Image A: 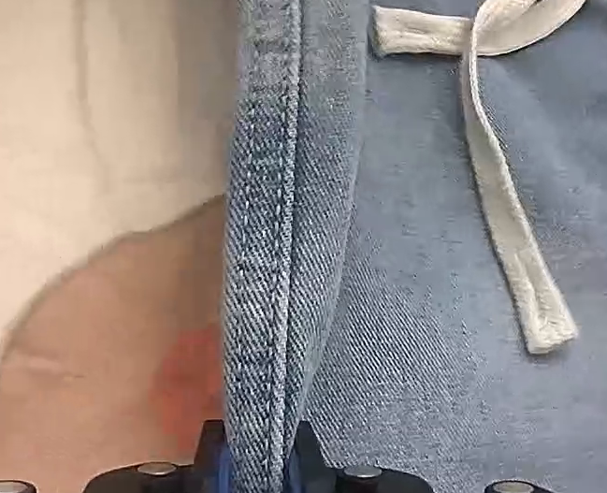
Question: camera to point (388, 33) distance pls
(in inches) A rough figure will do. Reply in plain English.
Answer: Point (388, 33) sits about 9 inches away.

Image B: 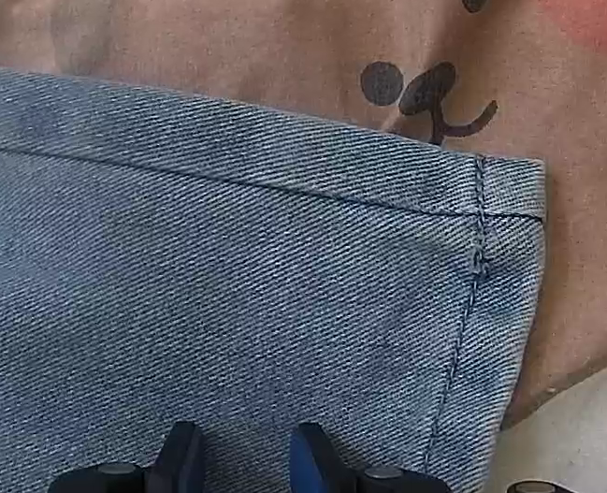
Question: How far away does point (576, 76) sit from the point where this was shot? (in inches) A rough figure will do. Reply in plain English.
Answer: Somewhere near 6 inches.

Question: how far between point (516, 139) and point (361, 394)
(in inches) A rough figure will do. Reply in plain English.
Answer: 3 inches or so.

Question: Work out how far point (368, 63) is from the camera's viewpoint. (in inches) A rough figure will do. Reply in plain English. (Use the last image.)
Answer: About 6 inches from the camera.

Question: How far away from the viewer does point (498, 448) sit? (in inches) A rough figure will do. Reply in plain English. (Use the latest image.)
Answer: Maybe 6 inches.

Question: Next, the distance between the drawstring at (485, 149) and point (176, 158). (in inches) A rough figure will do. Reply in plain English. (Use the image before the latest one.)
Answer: Around 4 inches.

